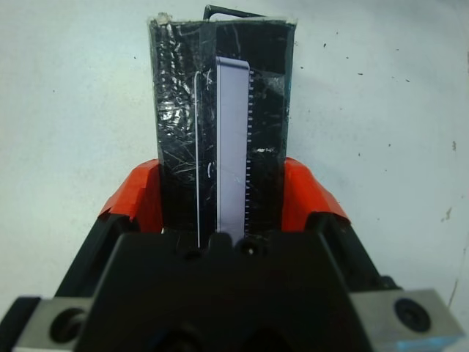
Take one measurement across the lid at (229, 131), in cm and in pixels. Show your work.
Actual size ≈ 6.2 cm
Edge pixels: (157, 130), (286, 133)
Apparent size = √((286 - 157)² + (133 - 130)²) = 129 px
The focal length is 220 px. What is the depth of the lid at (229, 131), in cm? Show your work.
Depth = focal length × actual size / apparent size = 220 × 6.2 / 129 = 10.6 cm
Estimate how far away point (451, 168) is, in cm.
17.1
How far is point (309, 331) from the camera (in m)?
0.041
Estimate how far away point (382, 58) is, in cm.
17.2
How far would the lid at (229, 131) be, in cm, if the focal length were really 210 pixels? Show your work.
Depth = focal length × actual size / apparent size = 210 × 6.2 / 129 = 10.1 cm
